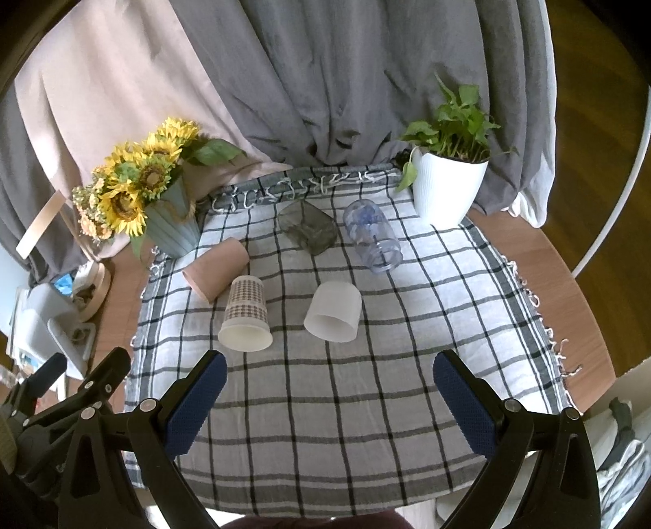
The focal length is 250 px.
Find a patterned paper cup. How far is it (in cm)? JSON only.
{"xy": [247, 311], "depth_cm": 31.1}
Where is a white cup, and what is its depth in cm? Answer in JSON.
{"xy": [335, 311], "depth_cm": 29.8}
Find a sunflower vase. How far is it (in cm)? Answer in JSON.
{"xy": [163, 203], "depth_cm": 36.5}
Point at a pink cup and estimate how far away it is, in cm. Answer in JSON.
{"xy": [217, 267], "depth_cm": 38.2}
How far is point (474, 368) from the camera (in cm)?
29.0
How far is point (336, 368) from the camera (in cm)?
32.0
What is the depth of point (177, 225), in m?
0.426
